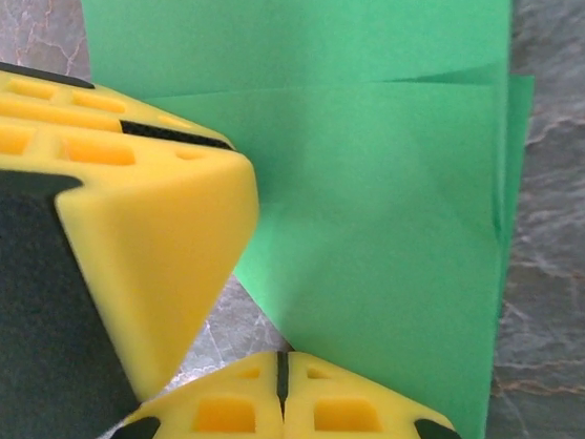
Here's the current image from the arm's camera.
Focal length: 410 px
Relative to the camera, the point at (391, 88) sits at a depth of 6.4 cm.
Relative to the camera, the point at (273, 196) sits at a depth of 8.2 cm.
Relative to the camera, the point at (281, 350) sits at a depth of 9.5 cm.
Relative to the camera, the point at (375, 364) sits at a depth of 8.0 cm.
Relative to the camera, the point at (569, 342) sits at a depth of 6.2 cm.
